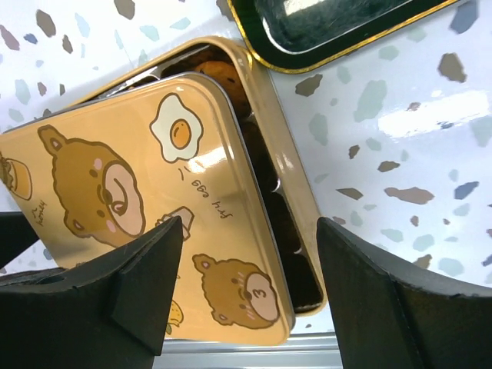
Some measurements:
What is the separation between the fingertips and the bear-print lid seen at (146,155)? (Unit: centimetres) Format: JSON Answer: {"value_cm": 6.9}
